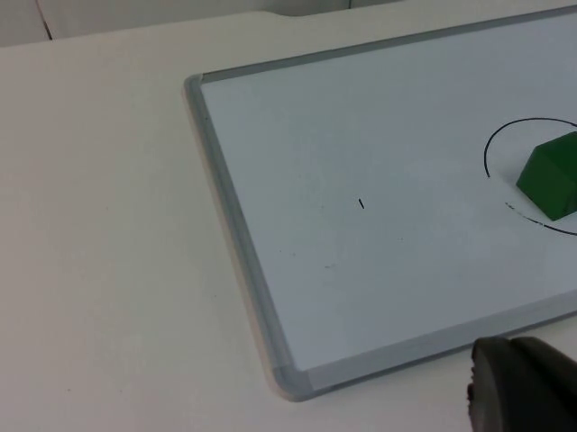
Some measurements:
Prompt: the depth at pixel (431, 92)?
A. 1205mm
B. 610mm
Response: B

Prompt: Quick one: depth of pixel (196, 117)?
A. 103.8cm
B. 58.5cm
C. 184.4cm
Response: B

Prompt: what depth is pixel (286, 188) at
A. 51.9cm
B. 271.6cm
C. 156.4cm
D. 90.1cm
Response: A

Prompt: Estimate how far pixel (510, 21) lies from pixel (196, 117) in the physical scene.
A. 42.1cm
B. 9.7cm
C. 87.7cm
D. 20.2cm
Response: A

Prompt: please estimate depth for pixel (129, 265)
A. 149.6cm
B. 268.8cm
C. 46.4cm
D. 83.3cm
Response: C

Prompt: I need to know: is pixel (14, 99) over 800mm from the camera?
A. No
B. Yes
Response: A

